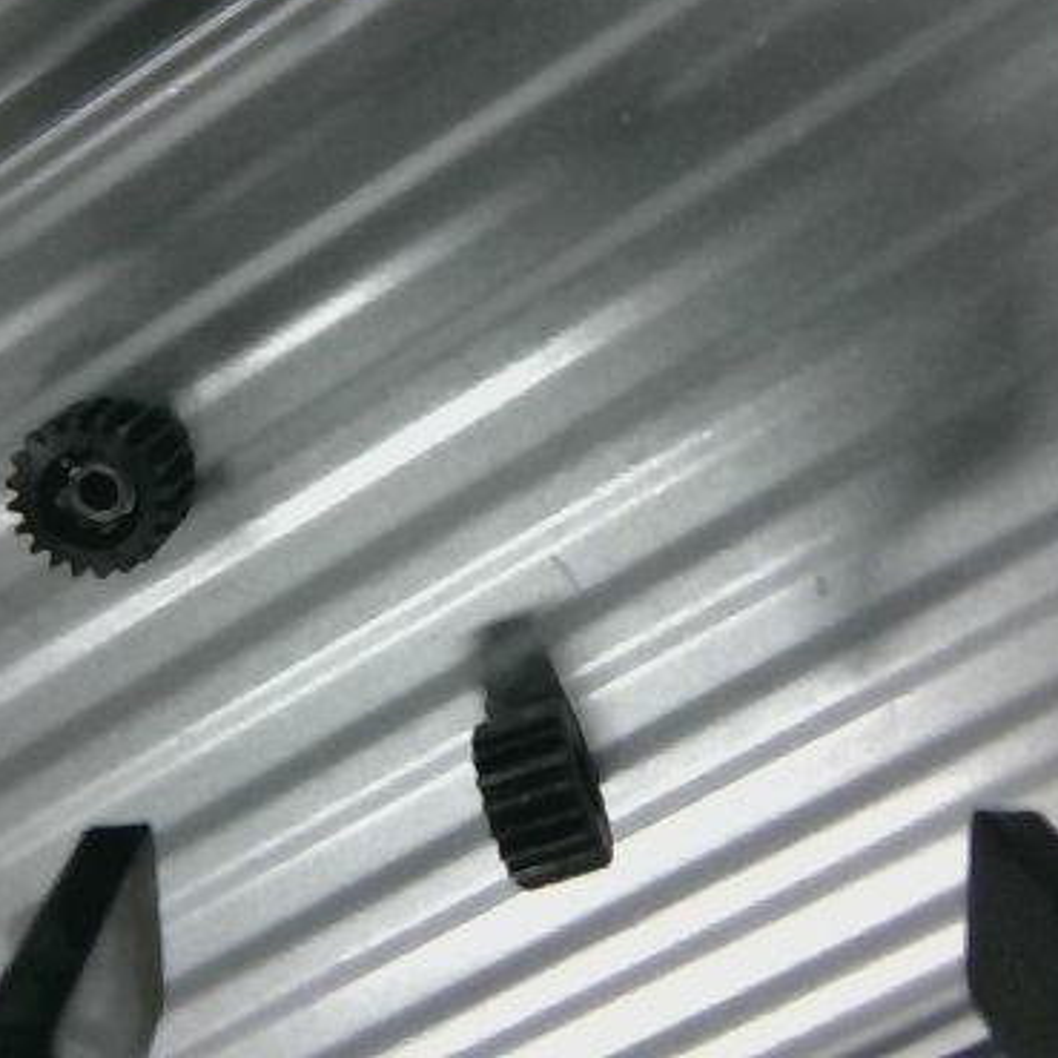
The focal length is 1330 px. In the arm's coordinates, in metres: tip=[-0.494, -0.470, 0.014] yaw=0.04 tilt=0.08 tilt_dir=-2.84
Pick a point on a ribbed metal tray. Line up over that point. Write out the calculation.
Ribbed metal tray: at (709, 176)
Spot straight below the gripper: (554, 836)
Offset right in the picture: about 0.020 m
Offset up in the picture: about 0.080 m
Picture right, in the arm's axes = (cos(yaw), sin(yaw)) = (cos(0.04), sin(0.04)) = (0.999, 0.040)
Picture up, in the arm's axes = (-sin(yaw), cos(yaw)) = (-0.040, 0.999)
Move = offset right * picture right + offset up * picture up = 0.020 * (0.999, 0.040) + 0.080 * (-0.040, 0.999) = (0.017, 0.081) m
Target = tip + move = (-0.494, -0.470) + (0.017, 0.081) = (-0.477, -0.389) m
Distance to move = sqrt(0.017^2 + 0.081^2) = 0.083 m
Lined up already (within 0.02 m)? 0.083 >= 0.02, so no
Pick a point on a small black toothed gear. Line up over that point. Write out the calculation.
Small black toothed gear: at (101, 477)
Spot straight below the gripper: (554, 836)
Offset right in the picture: about -0.055 m
Offset up in the picture: about 0.045 m
Picture right, in the arm's axes = (cos(yaw), sin(yaw)) = (cos(0.04), sin(0.04)) = (0.999, 0.040)
Picture up, in the arm's axes = (-sin(yaw), cos(yaw)) = (-0.040, 0.999)
Move = offset right * picture right + offset up * picture up = -0.055 * (0.999, 0.040) + 0.045 * (-0.040, 0.999) = (-0.057, 0.043) m
Target = tip + move = (-0.494, -0.470) + (-0.057, 0.043) = (-0.551, -0.427) m
Distance to move = sqrt((-0.057)^2 + 0.043^2) = 0.071 m
Lined up already (within 0.02 m)? 0.071 >= 0.02, so no
